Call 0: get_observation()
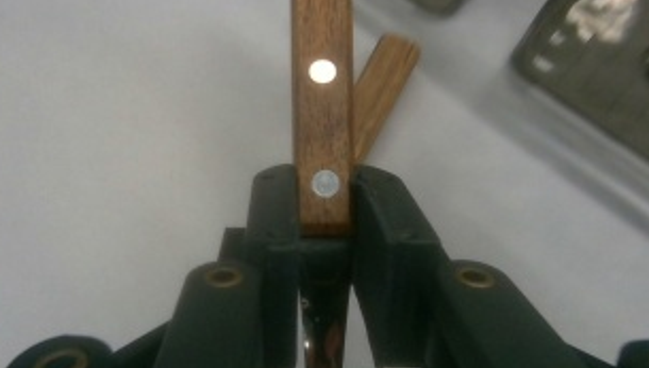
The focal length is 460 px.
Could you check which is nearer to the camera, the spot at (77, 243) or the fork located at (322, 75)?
the fork located at (322, 75)
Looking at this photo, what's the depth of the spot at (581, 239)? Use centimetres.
16.4 cm
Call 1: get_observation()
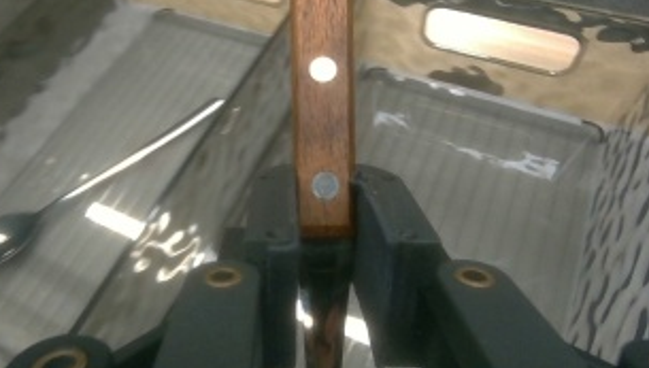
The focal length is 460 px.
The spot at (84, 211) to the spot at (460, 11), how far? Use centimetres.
25.0 cm
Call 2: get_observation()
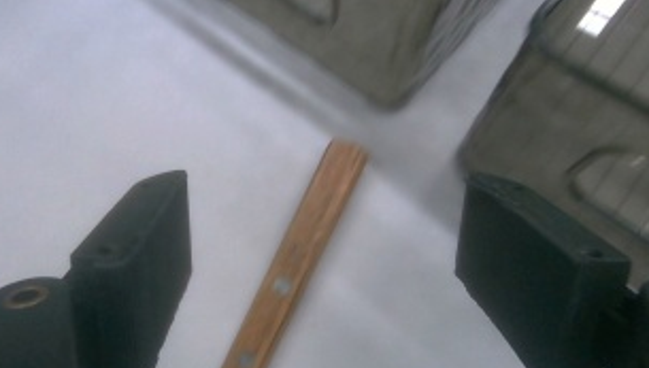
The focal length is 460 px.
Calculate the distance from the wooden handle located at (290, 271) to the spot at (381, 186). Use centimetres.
5.3 cm
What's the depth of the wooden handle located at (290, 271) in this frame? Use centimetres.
16.7 cm
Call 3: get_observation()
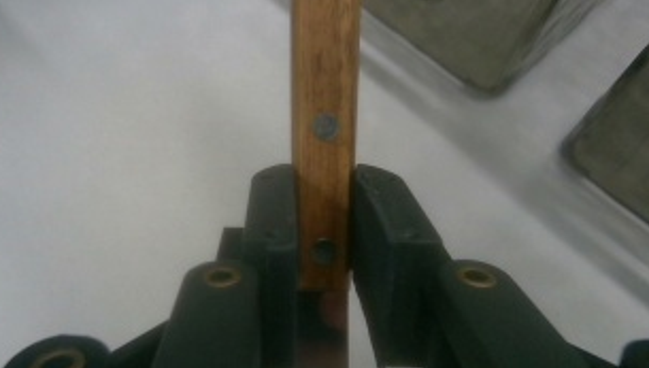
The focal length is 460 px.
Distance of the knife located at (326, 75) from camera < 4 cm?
no
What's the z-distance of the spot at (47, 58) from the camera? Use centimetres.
21.1 cm
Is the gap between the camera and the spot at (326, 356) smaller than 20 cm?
yes
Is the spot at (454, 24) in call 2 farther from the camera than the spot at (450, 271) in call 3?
yes
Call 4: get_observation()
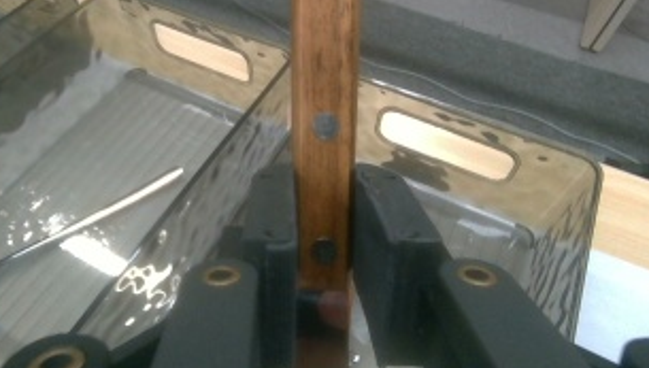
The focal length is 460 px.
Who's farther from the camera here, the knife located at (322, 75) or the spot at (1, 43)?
the spot at (1, 43)
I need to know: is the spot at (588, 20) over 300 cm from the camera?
no
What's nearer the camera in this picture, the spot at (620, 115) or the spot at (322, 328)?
the spot at (322, 328)
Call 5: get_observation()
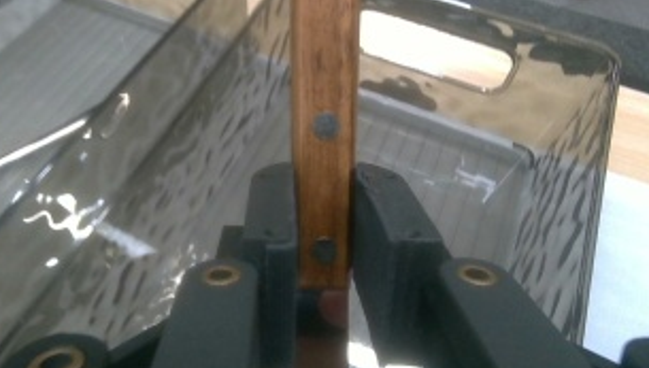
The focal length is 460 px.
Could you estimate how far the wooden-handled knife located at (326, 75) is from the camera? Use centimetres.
8.6 cm
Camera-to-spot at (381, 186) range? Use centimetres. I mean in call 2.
19.2 cm
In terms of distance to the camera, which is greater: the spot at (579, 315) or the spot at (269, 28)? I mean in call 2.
the spot at (269, 28)
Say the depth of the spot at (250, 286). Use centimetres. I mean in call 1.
6.7 cm
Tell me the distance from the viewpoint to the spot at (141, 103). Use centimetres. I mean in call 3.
20.0 cm
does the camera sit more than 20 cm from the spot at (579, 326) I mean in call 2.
no
